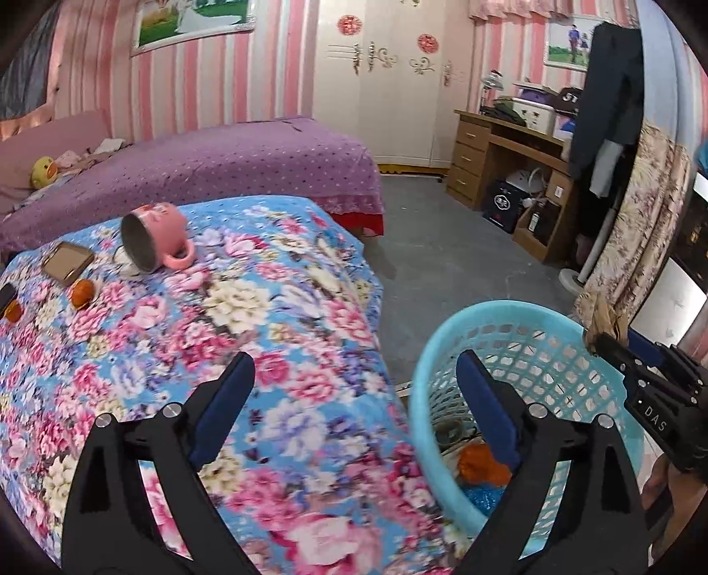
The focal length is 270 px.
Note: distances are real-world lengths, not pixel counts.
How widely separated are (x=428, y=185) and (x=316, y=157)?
164.5cm

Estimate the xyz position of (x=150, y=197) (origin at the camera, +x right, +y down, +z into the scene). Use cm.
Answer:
(-72.3, -29.8, 74.4)

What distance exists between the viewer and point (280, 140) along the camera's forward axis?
0.96 metres

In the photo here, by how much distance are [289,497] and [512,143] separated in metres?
1.91

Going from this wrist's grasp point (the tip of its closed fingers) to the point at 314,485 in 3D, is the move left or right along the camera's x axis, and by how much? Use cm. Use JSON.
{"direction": "left", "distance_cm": 2.1}

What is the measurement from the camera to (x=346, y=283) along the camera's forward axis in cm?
29.3

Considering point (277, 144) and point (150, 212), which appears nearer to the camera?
point (150, 212)

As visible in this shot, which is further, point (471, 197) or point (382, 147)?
point (382, 147)

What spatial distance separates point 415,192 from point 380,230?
3.754 feet

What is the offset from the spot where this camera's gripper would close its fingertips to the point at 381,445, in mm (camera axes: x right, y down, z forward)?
(17, 64, 14)

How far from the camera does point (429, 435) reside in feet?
0.47

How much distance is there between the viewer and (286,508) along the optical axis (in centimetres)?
10.7

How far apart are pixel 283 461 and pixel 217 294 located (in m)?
0.16

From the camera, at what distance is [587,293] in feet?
2.75

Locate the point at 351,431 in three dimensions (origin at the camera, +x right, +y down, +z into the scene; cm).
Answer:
(-0.2, 9.1, 14.9)

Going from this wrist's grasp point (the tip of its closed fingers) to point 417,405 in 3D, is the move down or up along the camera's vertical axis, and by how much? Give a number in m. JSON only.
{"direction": "down", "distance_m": 0.045}

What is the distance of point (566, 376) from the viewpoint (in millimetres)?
235

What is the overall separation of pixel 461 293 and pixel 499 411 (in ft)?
3.57

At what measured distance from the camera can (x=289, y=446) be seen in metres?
0.14

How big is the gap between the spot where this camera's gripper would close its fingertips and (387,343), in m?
0.74

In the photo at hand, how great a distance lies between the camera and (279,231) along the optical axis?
330 mm

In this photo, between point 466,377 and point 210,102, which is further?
point 210,102

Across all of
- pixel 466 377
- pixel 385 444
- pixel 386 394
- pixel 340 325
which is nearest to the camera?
pixel 466 377

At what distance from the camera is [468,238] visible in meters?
1.50

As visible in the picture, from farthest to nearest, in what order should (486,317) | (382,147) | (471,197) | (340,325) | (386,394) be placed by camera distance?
(382,147), (471,197), (486,317), (340,325), (386,394)

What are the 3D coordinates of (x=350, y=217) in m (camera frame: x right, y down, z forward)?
(-0.014, -0.251, 1.060)

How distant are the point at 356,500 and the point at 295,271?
0.21 meters
